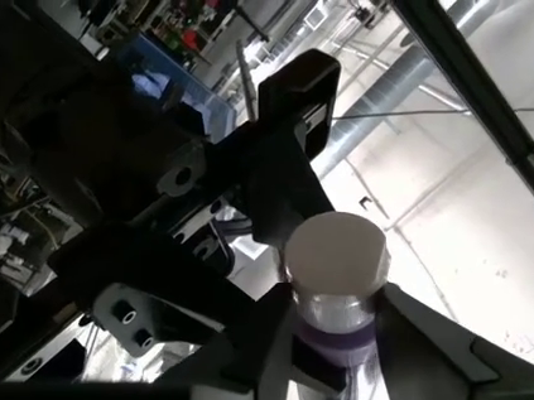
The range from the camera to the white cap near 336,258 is 0.10 metres.
